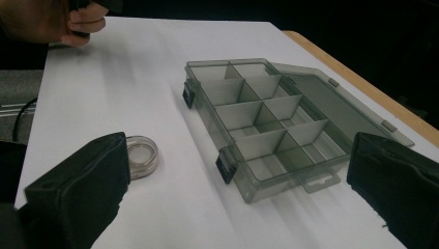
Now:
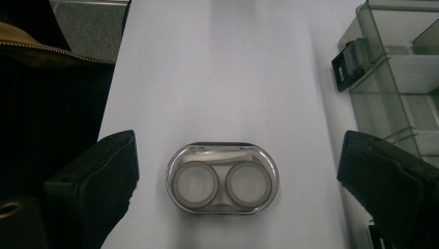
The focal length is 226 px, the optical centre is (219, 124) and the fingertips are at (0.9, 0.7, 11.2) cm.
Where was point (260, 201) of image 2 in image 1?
[147, 161]
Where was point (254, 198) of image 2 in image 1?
[143, 160]
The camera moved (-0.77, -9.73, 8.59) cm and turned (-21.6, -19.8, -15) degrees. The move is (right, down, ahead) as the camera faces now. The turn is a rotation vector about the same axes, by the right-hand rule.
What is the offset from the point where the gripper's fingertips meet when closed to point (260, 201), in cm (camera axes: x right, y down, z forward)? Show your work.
Same point in image 1: (147, 161)
Lens distortion: small
With the camera's turn undone = (147, 161) rotated by (21.6, 19.8, 15) degrees = (231, 66)
Parallax in y = 66 - 201 = -135 px
Pixels from centre = 66 - 124 = -58 px
Depth = (focal length · move down - pixels from centre · move ahead) / parallax = (226 · (-9.73) - (-58) · 8.59) / (-135) = (-2198.98 - (-498.22)) / (-135) = -1700.76 / (-135) = 12.6 cm
Right of the camera = (x - centre x) · depth / focal length = (260 - 219) · 12.6 / 226 = 2.3 cm
Down from the camera = (y - centre y) · depth / focal length = (201 - 124) · 12.6 / 226 = 4.3 cm
From the fingertips = (right, down, depth) - fingertips = (2.3, 4.3, 12.6) - (0.9, 0.7, 11.2) = (1.4, 3.6, 1.4) cm
Is that point where the fingertips would close? no
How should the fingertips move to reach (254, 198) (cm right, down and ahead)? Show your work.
Same point in image 1: (143, 160)
Lens distortion: small
With the camera's turn undone = (143, 160) rotated by (21.6, 19.8, 15) degrees = (228, 64)
Parallax in y = 64 - 198 = -134 px
Pixels from centre = 64 - 124 = -60 px
Depth = (focal length · move down - pixels from centre · move ahead) / parallax = (226 · (-9.73) - (-60) · 8.59) / (-134) = (-2198.98 - (-515.4)) / (-134) = -1683.58 / (-134) = 12.6 cm
Right of the camera = (x - centre x) · depth / focal length = (254 - 219) · 12.6 / 226 = 2.0 cm
Down from the camera = (y - centre y) · depth / focal length = (198 - 124) · 12.6 / 226 = 4.1 cm
From the fingertips = (right, down, depth) - fingertips = (2.0, 4.1, 12.6) - (0.9, 0.7, 11.2) = (1.1, 3.4, 1.4) cm
Is that point where the fingertips would close? no
